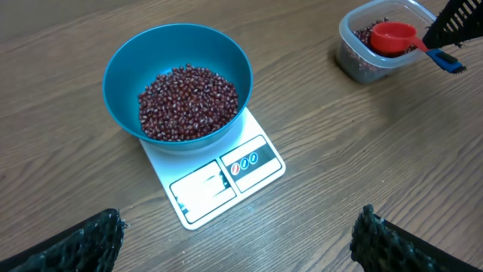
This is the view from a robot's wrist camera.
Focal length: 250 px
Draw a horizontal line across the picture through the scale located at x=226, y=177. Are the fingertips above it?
Nope
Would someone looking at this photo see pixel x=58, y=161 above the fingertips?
Yep
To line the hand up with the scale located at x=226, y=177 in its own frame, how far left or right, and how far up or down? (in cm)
left by 2.1 and down by 11.5
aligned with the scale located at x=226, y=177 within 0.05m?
Nope
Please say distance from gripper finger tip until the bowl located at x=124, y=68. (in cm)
27.3
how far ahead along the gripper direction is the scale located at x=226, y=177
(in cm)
19.0
